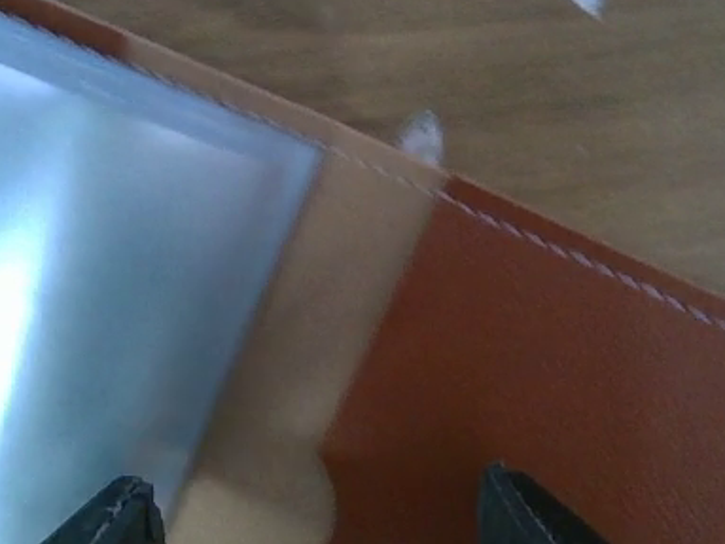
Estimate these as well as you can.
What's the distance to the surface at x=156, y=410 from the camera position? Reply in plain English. Judging by eye, the surface at x=156, y=410 is 99mm from the camera.
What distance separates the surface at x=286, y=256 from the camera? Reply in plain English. From the lens, the surface at x=286, y=256 is about 97mm away.
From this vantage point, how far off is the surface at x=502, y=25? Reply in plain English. The surface at x=502, y=25 is at a depth of 91mm.
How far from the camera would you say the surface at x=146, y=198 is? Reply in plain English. In camera coordinates, the surface at x=146, y=198 has a depth of 93mm.
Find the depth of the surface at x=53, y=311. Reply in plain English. The camera is separated from the surface at x=53, y=311 by 94mm.
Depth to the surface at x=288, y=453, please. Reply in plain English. The z-distance from the camera to the surface at x=288, y=453 is 102mm.
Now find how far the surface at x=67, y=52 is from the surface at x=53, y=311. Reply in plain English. The distance from the surface at x=53, y=311 to the surface at x=67, y=52 is 33mm.
